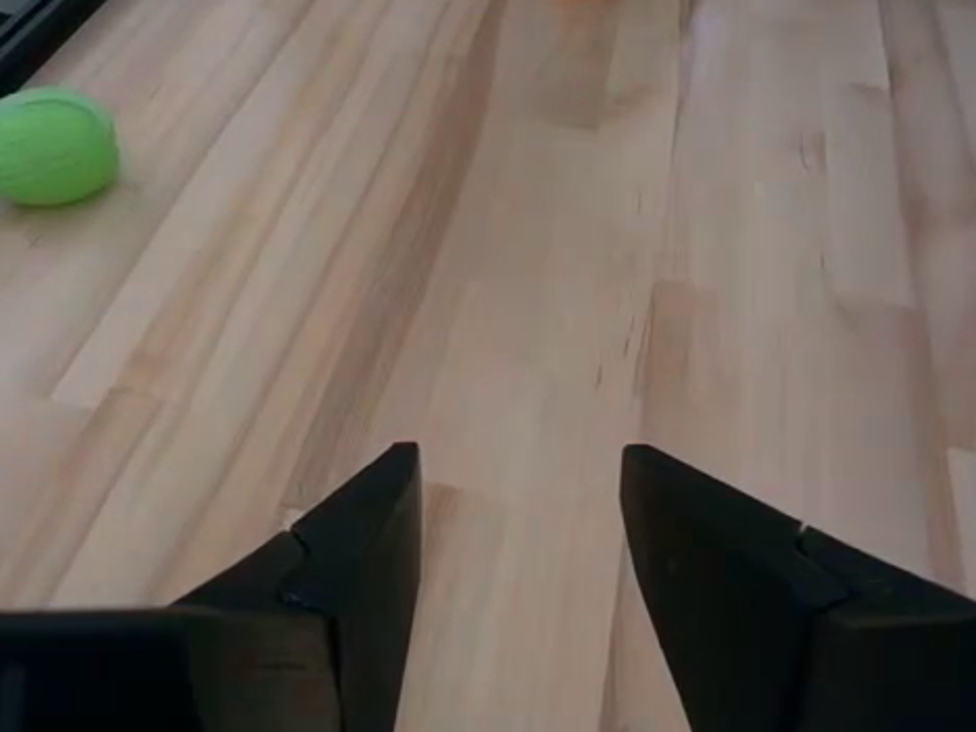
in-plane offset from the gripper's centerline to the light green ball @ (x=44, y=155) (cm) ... left: 21.7, up: 3.9
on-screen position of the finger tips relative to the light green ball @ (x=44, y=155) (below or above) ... below
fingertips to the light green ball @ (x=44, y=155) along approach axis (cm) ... 24.7
